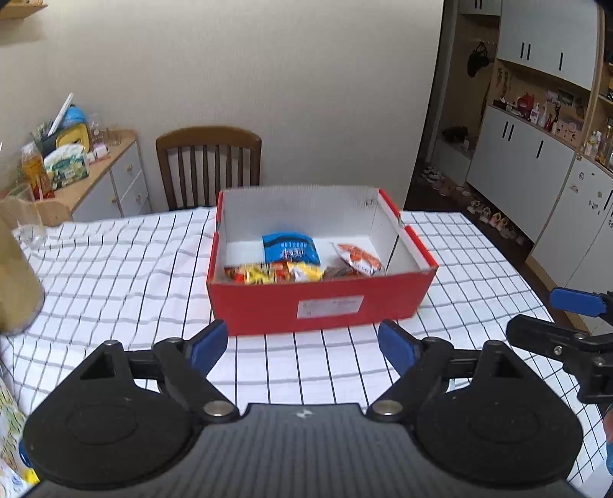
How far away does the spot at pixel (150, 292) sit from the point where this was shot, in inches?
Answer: 15.7 in.
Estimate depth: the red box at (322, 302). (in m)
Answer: Close to 0.332 m.
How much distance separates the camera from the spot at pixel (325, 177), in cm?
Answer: 128.0 cm.
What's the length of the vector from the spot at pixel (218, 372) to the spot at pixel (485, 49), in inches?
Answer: About 131.9 in apart.
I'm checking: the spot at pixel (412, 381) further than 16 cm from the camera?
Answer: no
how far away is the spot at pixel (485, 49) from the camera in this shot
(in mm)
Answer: I'd say 1886 mm.
